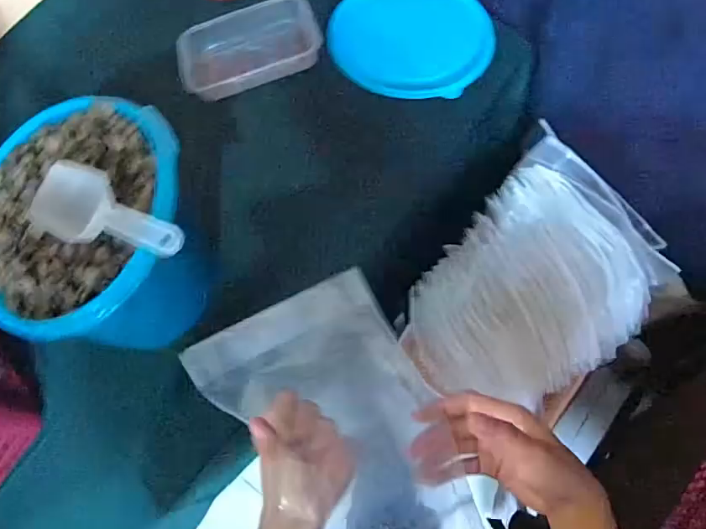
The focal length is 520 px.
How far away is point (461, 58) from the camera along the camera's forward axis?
572 millimetres

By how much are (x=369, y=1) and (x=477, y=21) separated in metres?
0.140

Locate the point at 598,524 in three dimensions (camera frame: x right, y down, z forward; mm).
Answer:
(161, 174, 281)

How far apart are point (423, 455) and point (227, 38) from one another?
55.0cm

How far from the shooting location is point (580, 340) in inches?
21.55

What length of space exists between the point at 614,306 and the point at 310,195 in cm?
37.8

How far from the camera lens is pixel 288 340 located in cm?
34.4

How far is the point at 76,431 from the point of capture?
0.479 meters

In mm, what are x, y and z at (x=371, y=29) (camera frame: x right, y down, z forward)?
(23, -286, 583)

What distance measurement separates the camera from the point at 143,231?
0.335m

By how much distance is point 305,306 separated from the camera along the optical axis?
1.172ft

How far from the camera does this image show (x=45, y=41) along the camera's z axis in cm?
68.9

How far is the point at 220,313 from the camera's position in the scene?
51.7 centimetres

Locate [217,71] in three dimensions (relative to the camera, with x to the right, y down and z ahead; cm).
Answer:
(-17.1, -24.3, 60.2)

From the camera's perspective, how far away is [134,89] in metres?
0.629

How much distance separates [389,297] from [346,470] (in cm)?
30.9

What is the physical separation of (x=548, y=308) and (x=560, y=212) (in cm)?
11.7
